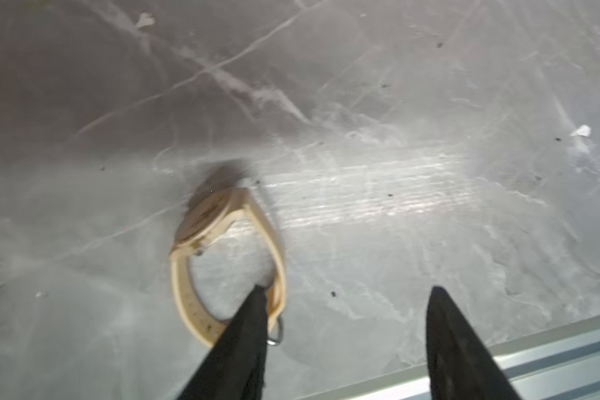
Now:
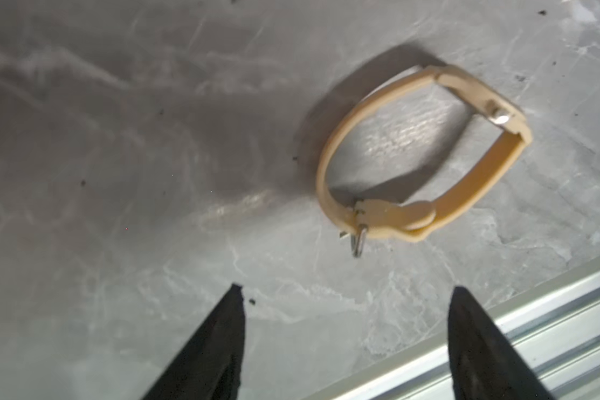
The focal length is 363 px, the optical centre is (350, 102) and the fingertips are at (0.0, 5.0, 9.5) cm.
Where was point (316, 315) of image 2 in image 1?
[371, 317]
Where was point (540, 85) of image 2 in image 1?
[550, 186]
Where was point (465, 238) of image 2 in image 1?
[483, 283]
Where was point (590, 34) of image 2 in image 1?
[584, 160]
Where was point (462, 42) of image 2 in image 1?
[507, 146]
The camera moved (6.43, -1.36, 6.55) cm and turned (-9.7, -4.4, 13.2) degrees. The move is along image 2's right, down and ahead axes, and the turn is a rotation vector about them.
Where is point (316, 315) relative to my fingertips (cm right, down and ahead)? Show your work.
Same point in image 1: (371, 317)
Lens distortion: small
Without the rotation = (371, 317) rotated by (9.7, 4.4, -13.2) degrees = (435, 231)
Shift in x = 435 - 316 = 119 px
Pixels from centre = 435 - 350 = 85 px
Depth = (focal length × move right - pixels from centre × move ahead) / shift = (363 × 6.43 - 85 × 6.55) / 119 = (2334.09 - 556.75) / 119 = 1777.34 / 119 = 14.9 cm
Right of the camera ≈ -1.4 cm
Down from the camera ≈ 8.2 cm
Offset = (right, down, depth) - fingertips = (-1.4, 8.2, 14.9) - (0.0, 5.0, 9.5) = (-1.4, 3.2, 5.4) cm
Between the fingers? no
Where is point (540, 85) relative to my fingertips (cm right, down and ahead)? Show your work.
Same point in image 1: (550, 186)
Lens distortion: small
Without the rotation = (550, 186) rotated by (9.7, 4.4, -13.2) degrees = (592, 74)
Shift in x = 592 - 540 = 52 px
Pixels from centre = 592 - 350 = 242 px
Depth = (focal length × move right - pixels from centre × move ahead) / shift = (363 × 6.43 - 242 × 6.55) / 52 = (2334.09 - 1585.1) / 52 = 748.99 / 52 = 14.4 cm
Right of the camera = (x - centre x) × depth / focal length = (540 - 350) × 14.4 / 363 = 7.5 cm
Down from the camera = (y - centre y) × depth / focal length = (85 - 102) × 14.4 / 363 = -0.7 cm
Offset = (right, down, depth) - fingertips = (7.5, -0.7, 14.4) - (0.0, 5.0, 9.5) = (7.5, -5.7, 4.9) cm
Between the fingers? no
